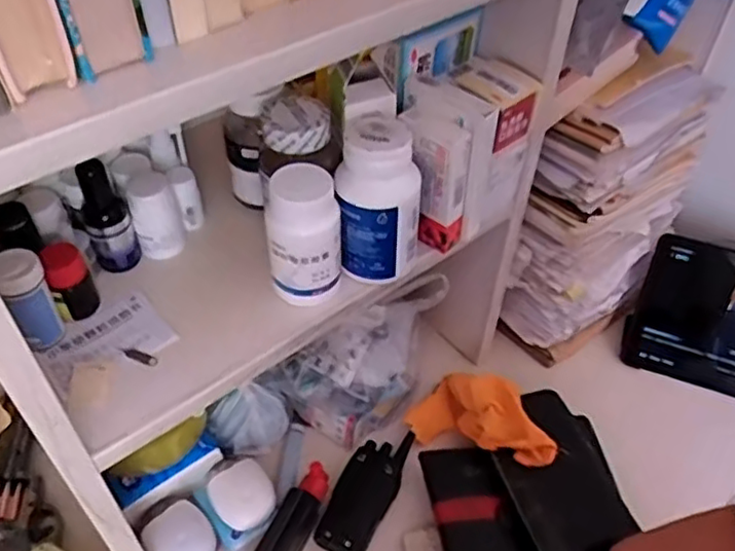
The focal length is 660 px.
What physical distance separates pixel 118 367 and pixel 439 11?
0.311m

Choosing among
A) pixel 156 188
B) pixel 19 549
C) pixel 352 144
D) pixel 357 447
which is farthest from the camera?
pixel 357 447

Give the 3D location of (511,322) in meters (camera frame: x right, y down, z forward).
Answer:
(0.164, 0.053, 0.753)

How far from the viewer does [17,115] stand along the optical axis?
0.285 metres

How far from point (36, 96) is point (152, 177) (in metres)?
0.210

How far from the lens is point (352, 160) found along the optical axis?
44.5 centimetres

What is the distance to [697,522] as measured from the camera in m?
0.424

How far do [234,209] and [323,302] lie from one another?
0.122 metres

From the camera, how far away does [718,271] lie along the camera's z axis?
980mm

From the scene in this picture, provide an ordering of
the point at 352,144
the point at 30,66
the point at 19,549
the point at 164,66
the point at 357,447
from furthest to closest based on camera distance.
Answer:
the point at 357,447, the point at 19,549, the point at 352,144, the point at 164,66, the point at 30,66

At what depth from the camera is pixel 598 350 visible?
764 mm

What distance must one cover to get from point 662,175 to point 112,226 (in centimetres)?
54.5

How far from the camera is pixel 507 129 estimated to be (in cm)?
49.0

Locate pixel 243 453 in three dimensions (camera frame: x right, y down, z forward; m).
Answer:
(-0.123, 0.176, 0.653)

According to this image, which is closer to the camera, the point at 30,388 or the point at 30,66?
the point at 30,66

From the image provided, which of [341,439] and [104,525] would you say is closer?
[104,525]

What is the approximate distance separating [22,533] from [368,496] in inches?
12.21

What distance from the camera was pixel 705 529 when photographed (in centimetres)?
41.4

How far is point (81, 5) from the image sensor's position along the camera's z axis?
280 mm

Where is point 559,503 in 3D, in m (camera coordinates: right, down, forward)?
(0.175, 0.208, 0.602)

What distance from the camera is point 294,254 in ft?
1.491

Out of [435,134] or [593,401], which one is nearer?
[435,134]

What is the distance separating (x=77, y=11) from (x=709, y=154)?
0.708m
